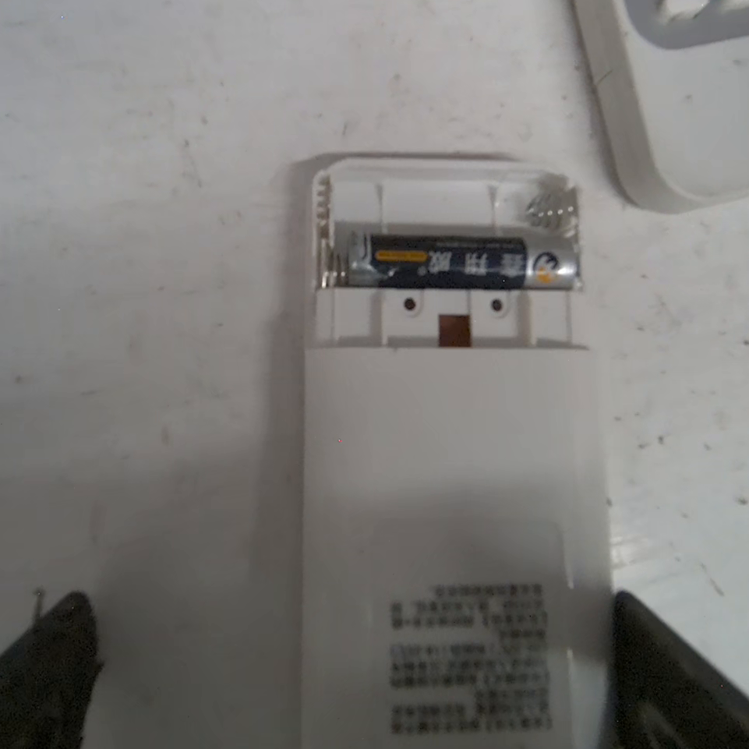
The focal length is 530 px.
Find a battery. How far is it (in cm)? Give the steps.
Location: (386, 261)
Edges: (337, 257), (578, 264)
Apparent size = √((578 − 337)² + (264 − 257)²) = 241 px
Actual size ≈ 4.6 cm
Distance = focal length × actual size ÷ apparent size = 530 × 4.6 ÷ 241 = 10.1 cm
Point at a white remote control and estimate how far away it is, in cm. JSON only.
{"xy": [730, 57], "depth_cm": 10.3}
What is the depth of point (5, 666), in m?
0.08
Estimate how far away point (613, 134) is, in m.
0.11
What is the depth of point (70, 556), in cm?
9.9
